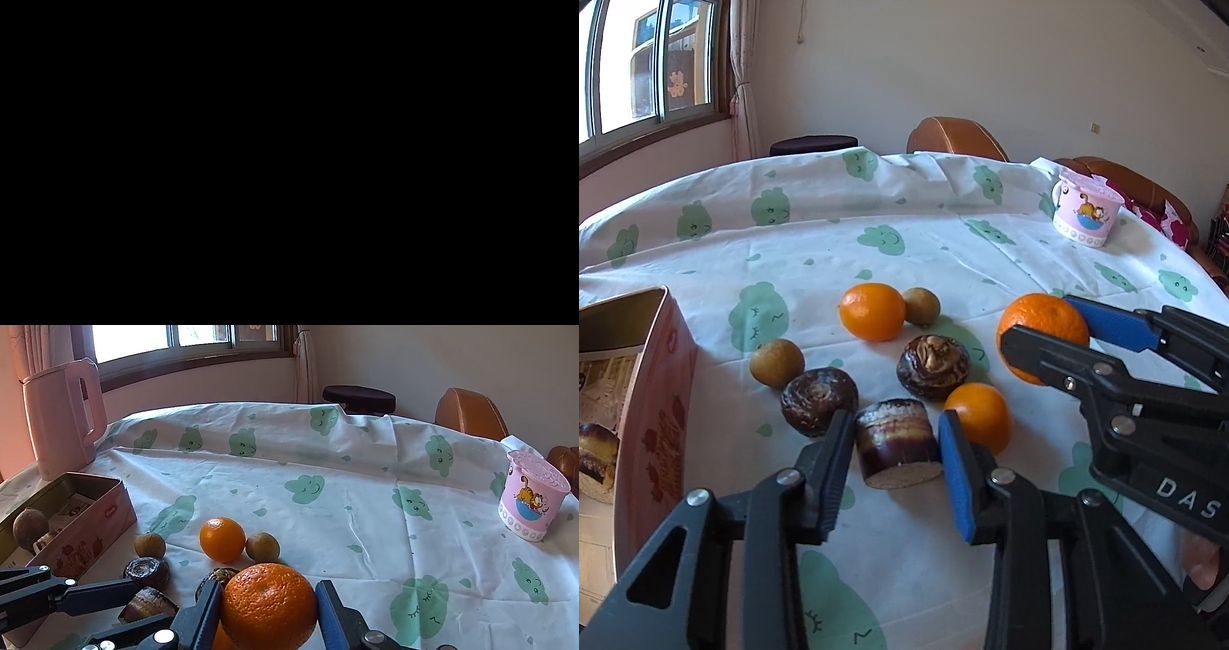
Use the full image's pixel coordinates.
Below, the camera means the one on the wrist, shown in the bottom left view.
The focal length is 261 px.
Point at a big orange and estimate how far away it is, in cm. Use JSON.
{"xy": [269, 609], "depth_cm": 10.1}
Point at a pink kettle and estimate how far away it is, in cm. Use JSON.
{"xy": [65, 419], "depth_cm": 34.1}
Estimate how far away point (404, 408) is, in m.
1.953
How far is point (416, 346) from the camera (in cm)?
157.4
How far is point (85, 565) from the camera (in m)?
0.198
